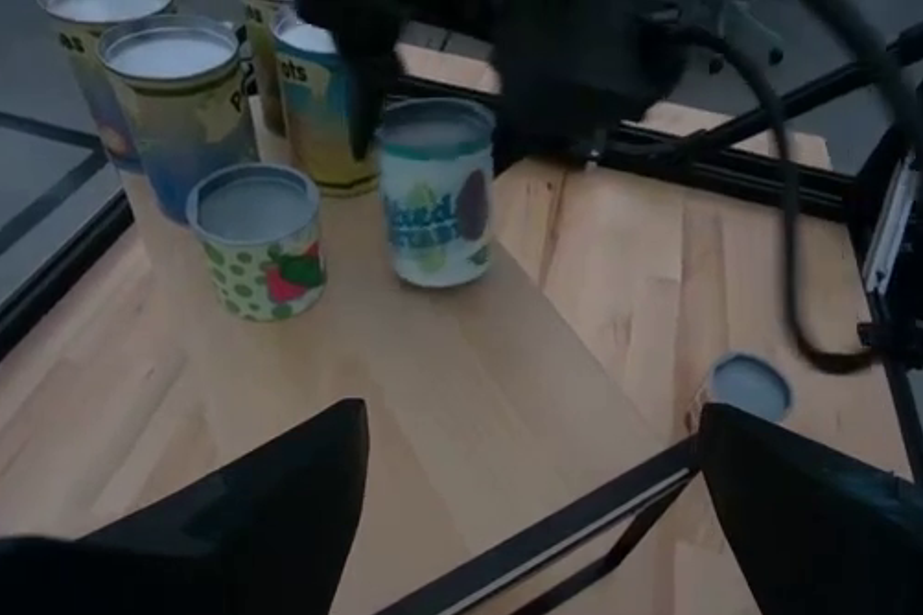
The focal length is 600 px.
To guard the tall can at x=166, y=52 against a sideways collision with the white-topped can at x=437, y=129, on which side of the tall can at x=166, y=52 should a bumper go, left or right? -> right
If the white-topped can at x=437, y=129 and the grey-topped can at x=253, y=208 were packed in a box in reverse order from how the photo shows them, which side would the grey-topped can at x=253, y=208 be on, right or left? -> right
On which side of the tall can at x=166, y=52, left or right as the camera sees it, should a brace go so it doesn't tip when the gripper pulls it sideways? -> right
